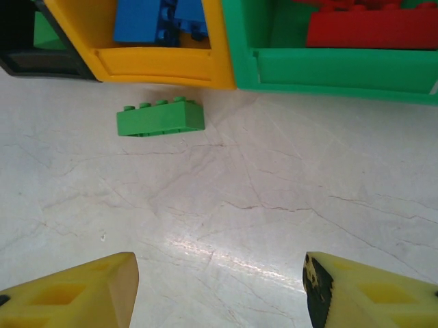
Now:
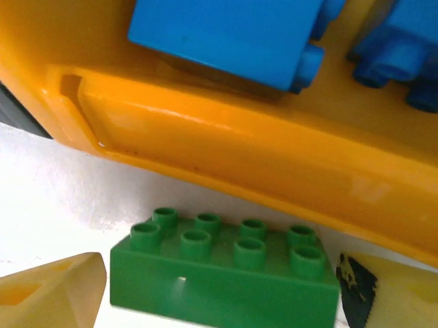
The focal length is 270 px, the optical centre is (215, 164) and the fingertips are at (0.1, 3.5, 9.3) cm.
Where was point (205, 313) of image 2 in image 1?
[147, 126]
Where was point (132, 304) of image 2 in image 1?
[125, 133]
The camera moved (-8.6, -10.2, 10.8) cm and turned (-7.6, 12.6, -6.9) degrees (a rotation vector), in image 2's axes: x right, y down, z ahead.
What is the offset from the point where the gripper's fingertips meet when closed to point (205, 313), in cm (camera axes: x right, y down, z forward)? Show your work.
Match in image 1: (147, 126)
Lens distortion: small
Corrected for the turn = (147, 126) rotated by (7.6, -12.6, 6.9) degrees = (84, 71)
Parallax in y = 71 - 313 = -242 px
Pixels from centre = 71 - 164 = -93 px
Depth = (focal length * move down - pixels from centre * move ahead) / parallax = (270 * (-10.2) - (-93) * 10.8) / (-242) = (-2754 - (-1004.4)) / (-242) = -1749.6 / (-242) = 7.2 cm
Right of the camera = (x - centre x) * depth / focal length = (205 - 215) * 7.2 / 270 = -0.3 cm
Down from the camera = (y - centre y) * depth / focal length = (313 - 164) * 7.2 / 270 = 4.0 cm
Offset = (right, down, depth) - fingertips = (-0.3, 4.0, 7.2) - (0.1, 3.5, 9.3) = (-0.4, 0.5, -2.1) cm
Between the fingers? yes
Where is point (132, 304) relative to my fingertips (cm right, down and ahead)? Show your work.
Match in image 1: (125, 133)
Lens distortion: small
Corrected for the turn = (125, 133) rotated by (7.6, -12.6, 6.9) degrees = (56, 74)
Parallax in y = 74 - 304 = -230 px
Pixels from centre = 74 - 164 = -90 px
Depth = (focal length * move down - pixels from centre * move ahead) / parallax = (270 * (-10.2) - (-90) * 10.8) / (-230) = (-2754 - (-972)) / (-230) = -1782 / (-230) = 7.7 cm
Right of the camera = (x - centre x) * depth / focal length = (132 - 215) * 7.7 / 270 = -2.4 cm
Down from the camera = (y - centre y) * depth / focal length = (304 - 164) * 7.7 / 270 = 4.0 cm
Offset = (right, down, depth) - fingertips = (-2.4, 4.0, 7.7) - (0.1, 3.5, 9.3) = (-2.5, 0.5, -1.6) cm
Between the fingers? maybe
